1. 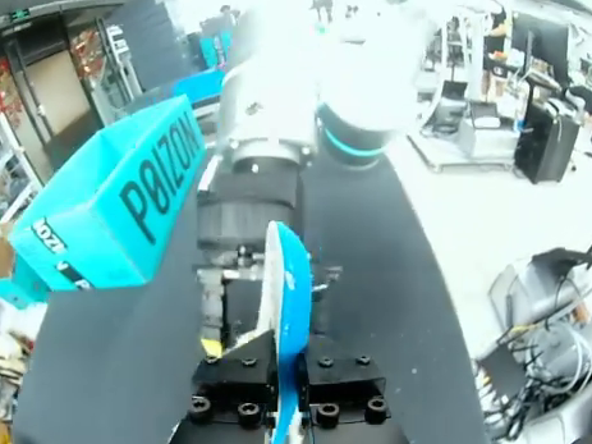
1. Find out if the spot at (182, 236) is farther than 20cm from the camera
Yes
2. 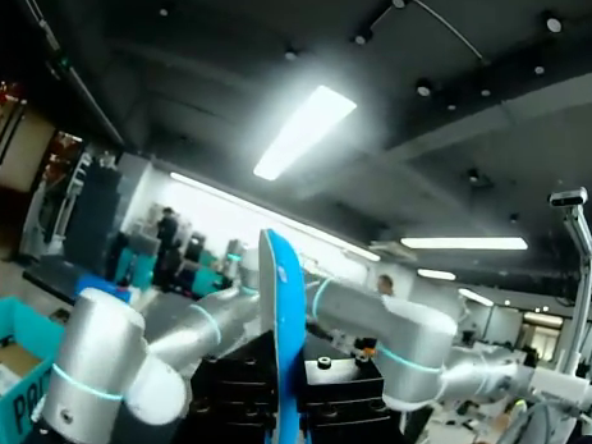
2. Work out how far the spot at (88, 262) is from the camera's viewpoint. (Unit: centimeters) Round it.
146cm
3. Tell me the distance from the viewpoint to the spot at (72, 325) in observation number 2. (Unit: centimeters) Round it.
21cm
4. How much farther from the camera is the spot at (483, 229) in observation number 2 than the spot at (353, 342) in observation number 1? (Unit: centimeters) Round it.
290cm
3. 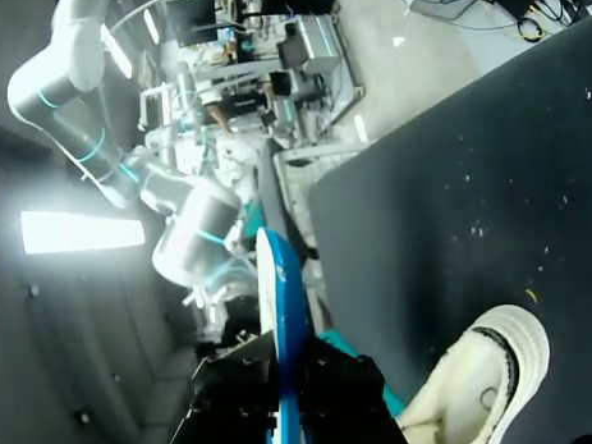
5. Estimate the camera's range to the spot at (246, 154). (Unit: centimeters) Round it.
461cm
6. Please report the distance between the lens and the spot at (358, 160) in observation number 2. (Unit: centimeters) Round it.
305cm
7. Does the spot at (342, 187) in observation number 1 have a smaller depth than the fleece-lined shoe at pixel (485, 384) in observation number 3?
No
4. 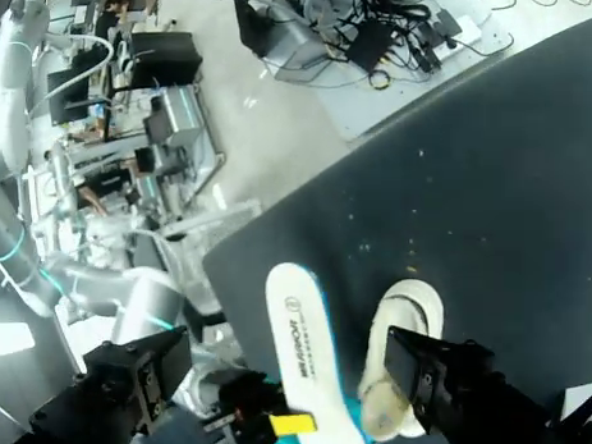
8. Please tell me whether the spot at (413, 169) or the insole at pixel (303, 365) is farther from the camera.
The spot at (413, 169)
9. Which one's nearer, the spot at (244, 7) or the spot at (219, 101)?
The spot at (244, 7)
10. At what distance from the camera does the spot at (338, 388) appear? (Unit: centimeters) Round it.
17cm
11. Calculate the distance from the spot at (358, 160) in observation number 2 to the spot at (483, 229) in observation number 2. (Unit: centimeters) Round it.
208cm
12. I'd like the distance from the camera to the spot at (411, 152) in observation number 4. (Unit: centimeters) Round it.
26cm
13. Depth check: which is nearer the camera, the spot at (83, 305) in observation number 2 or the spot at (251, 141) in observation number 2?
The spot at (83, 305) in observation number 2
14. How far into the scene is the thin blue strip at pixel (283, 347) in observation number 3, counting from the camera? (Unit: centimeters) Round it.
9cm
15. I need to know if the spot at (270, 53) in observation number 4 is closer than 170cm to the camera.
Yes
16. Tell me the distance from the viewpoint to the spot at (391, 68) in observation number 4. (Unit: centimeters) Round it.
81cm
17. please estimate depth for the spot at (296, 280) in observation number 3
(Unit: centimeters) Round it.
10cm
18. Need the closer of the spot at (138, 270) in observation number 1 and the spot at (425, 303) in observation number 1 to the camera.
The spot at (425, 303) in observation number 1
